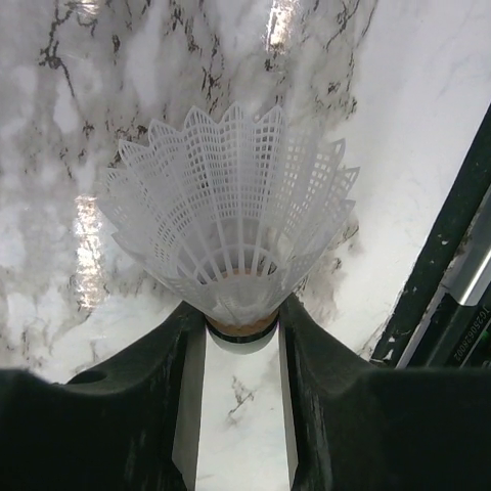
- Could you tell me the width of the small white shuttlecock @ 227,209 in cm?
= 7.2
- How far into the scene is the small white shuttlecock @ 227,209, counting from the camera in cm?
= 13.4
